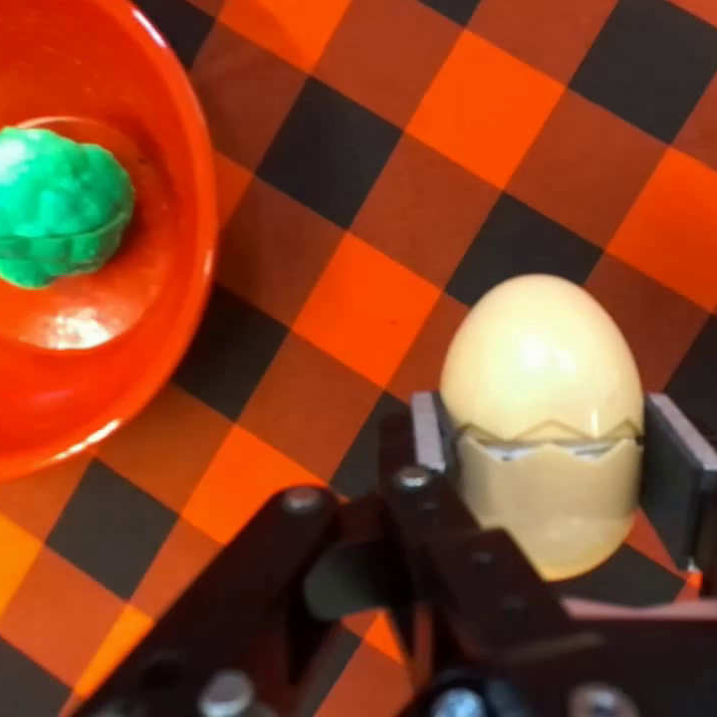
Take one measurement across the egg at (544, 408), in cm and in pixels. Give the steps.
Real size ≈ 6.5 cm
Edges: (514, 278), (584, 573)
Size in pixels = √((584 - 514)² + (573 - 278)²) = 303 px
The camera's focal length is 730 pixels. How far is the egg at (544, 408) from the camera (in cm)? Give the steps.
Distance = focal length · real size / size in pixels = 730 · 6.5 / 303 = 15.7 cm
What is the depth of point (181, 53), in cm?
27.2
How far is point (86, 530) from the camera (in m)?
0.286
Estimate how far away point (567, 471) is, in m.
0.143
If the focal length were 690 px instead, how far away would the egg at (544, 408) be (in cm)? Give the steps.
Distance = focal length · real size / size in pixels = 690 · 6.5 / 303 = 14.8 cm
